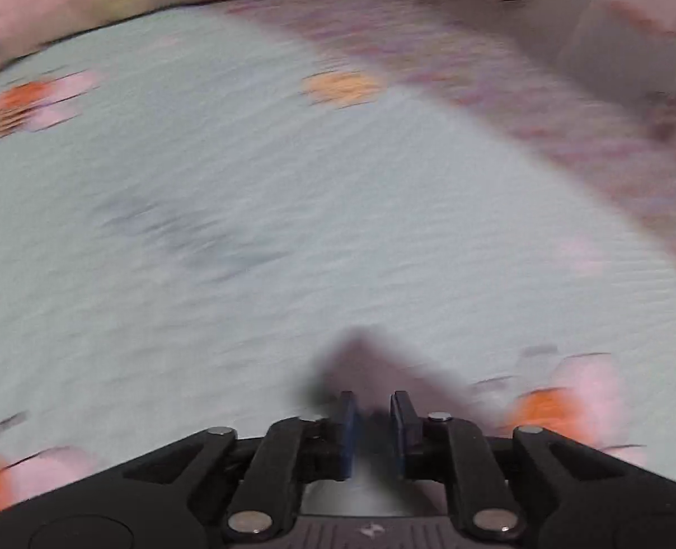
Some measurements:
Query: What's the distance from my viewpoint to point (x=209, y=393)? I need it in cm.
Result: I'd estimate 19.5 cm.
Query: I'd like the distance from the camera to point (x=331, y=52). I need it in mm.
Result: It's about 543 mm away.
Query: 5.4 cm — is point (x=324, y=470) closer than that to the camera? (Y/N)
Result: N
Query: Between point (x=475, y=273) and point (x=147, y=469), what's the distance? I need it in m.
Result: Straight line: 0.273 m.
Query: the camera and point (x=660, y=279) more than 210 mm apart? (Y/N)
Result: Y
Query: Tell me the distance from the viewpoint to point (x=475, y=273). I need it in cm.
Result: 30.2 cm from the camera.
